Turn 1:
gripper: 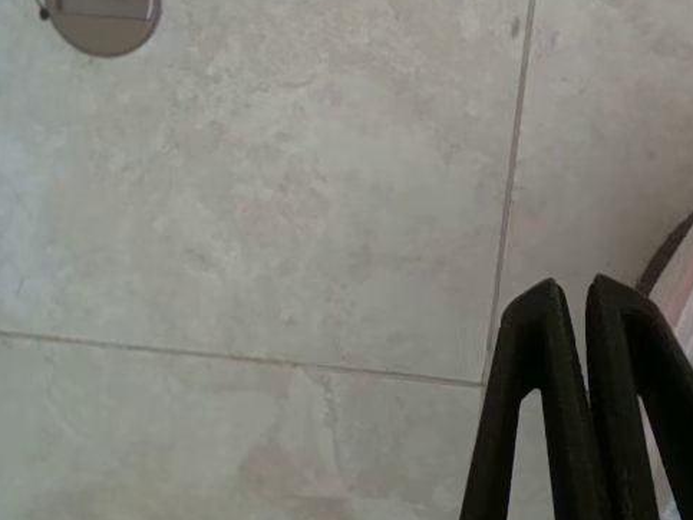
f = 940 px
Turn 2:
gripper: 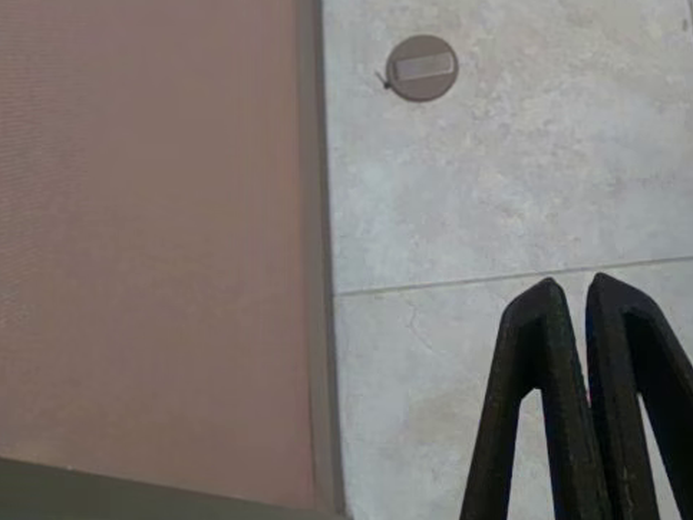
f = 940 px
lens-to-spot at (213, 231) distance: 52.2 cm
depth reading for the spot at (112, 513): 32.4 cm
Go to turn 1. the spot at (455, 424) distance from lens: 53.3 cm
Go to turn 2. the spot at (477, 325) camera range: 70.8 cm
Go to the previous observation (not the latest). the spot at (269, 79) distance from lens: 52.7 cm
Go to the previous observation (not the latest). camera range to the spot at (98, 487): 56.0 cm
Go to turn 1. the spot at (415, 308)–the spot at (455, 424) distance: 7.2 cm
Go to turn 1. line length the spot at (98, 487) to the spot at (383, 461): 16.5 cm
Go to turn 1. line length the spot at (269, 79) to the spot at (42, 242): 15.3 cm
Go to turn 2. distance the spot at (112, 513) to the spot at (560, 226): 47.2 cm
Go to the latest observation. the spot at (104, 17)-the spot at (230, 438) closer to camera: the spot at (104, 17)
